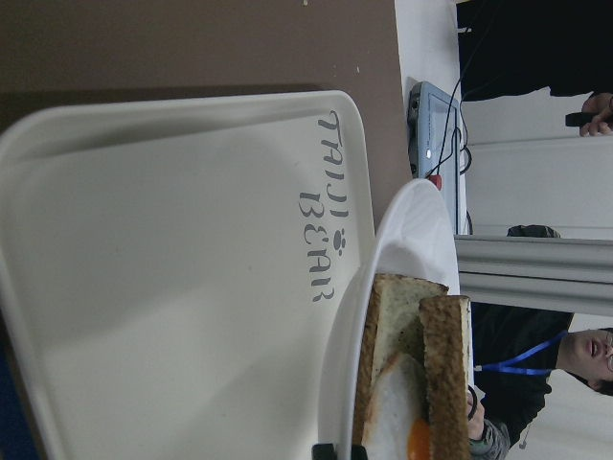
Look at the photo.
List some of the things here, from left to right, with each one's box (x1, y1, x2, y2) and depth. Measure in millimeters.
- white tray: [0, 92, 374, 460], 204 mm
- toast slice: [352, 274, 448, 445], 197 mm
- fried egg: [362, 354, 429, 460], 188 mm
- grey electronic device: [407, 81, 462, 234], 788 mm
- toast slice: [420, 296, 470, 460], 199 mm
- blue lanyard: [474, 331, 568, 376], 1493 mm

